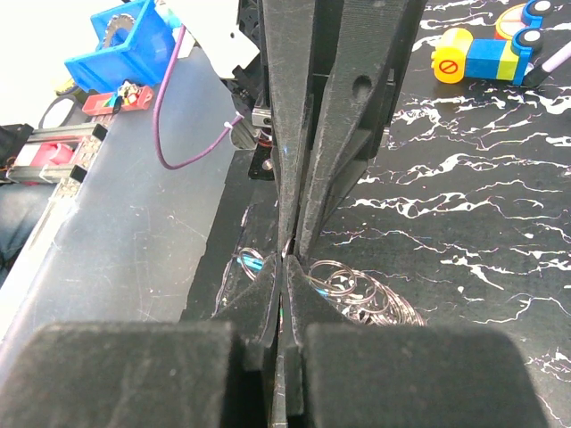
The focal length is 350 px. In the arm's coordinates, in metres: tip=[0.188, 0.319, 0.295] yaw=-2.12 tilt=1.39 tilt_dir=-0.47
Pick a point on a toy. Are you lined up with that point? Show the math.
Toy: pixel (460, 57)
Where the gripper would land if lowered straight down: (379, 353)
Error right in the image ≈ 0.152 m
Error up in the image ≈ 0.337 m
Image right, in the arm's axes = (cos(yaw), sin(yaw)) = (cos(-2.12), sin(-2.12)) = (-0.522, -0.853)
Image up, in the arm's axes = (-sin(yaw), cos(yaw)) = (0.853, -0.522)
Move = error right * image right + error up * image up = 0.152 * (-0.522, -0.853) + 0.337 * (0.853, -0.522) = (0.208, -0.306) m
Goal = tip + move = (0.188, 0.319) + (0.208, -0.306) = (0.396, 0.013) m
Length of the move = sqrt(0.208^2 + (-0.306)^2) = 0.370 m
Lined up (within 0.02 m)? 0.370 >= 0.02, so no
